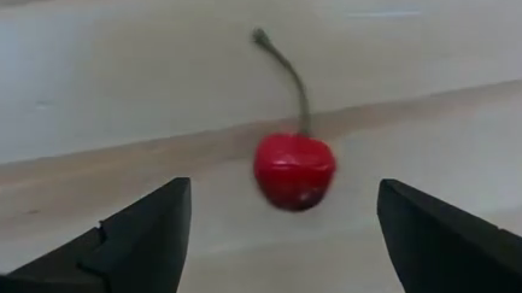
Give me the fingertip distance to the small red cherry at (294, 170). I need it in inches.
The gap is 0.5 in.
